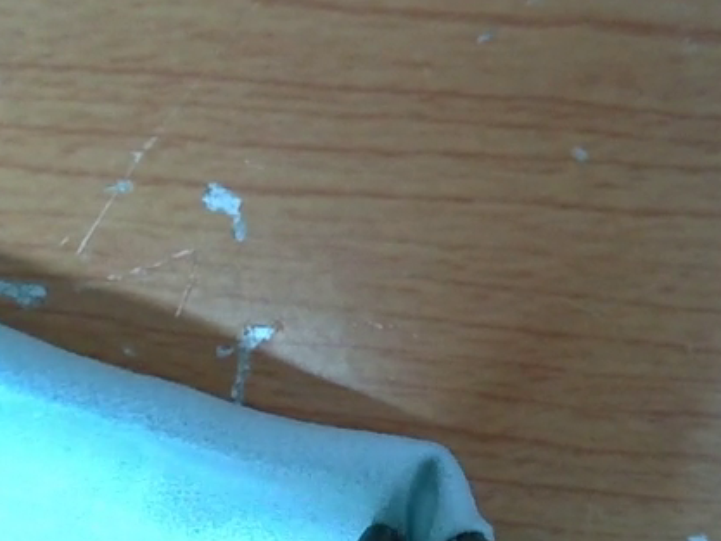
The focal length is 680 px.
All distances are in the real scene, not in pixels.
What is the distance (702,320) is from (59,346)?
8.5 centimetres

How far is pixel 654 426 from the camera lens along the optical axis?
8.1cm

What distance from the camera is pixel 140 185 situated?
8.7 centimetres

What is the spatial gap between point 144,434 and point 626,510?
0.065m

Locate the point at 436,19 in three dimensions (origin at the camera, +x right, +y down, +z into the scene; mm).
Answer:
(8, -27, 74)

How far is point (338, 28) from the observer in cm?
7.6

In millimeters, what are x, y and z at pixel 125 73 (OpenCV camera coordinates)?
(-28, -23, 83)

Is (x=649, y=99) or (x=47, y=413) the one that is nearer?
(x=649, y=99)

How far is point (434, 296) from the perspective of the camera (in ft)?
0.270

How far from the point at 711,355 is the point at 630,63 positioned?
1.37 inches

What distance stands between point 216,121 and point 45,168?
2.4cm

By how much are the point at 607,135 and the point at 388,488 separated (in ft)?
0.167

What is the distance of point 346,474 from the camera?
0.088 metres

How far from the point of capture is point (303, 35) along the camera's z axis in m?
0.077

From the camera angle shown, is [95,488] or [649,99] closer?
[649,99]

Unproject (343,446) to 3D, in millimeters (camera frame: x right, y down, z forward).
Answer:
(-2, 23, 89)

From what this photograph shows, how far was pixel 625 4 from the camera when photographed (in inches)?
2.71

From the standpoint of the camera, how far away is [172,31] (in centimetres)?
8.1

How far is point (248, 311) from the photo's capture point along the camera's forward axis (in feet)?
0.291
